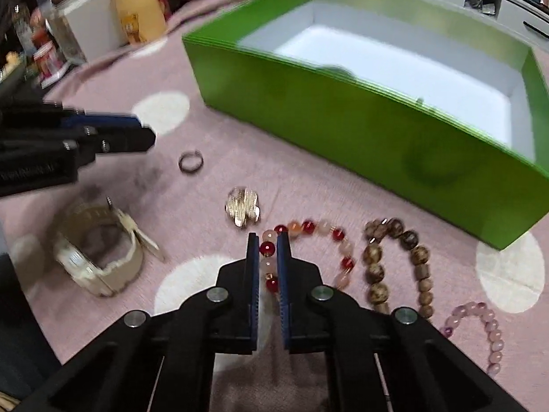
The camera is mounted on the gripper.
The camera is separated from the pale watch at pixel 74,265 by 0.121 m.
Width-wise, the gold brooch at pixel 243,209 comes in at 0.021 m.
